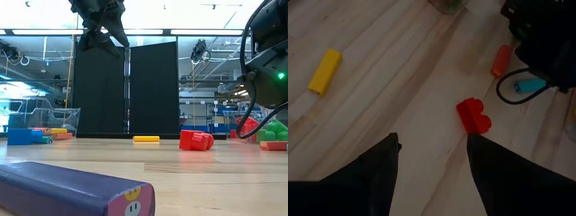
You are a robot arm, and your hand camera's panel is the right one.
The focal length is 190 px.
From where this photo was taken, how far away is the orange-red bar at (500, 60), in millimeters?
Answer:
About 402 mm from the camera.
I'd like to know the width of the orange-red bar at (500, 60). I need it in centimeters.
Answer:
Close to 3.0 cm.
